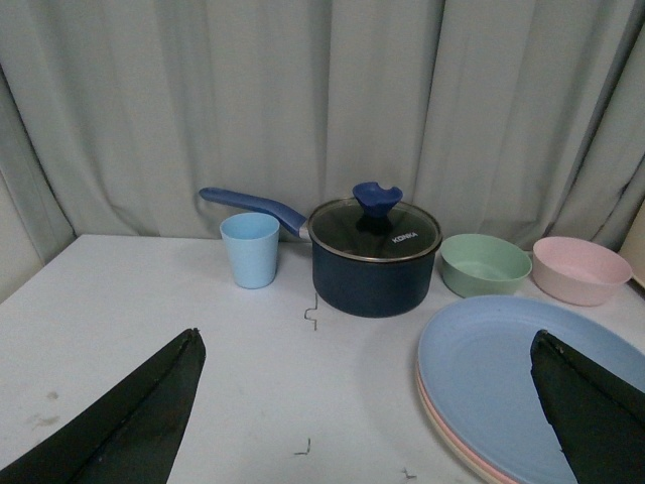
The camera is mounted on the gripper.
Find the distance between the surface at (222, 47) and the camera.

The distance between the lens and the surface at (222, 47) is 469 mm.

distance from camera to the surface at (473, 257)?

As far as I can tell, the surface at (473, 257) is 604 mm from the camera.

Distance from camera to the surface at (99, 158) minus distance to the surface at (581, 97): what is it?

The front-to-back separation from the surface at (581, 97) back to the surface at (99, 158) is 76 mm.

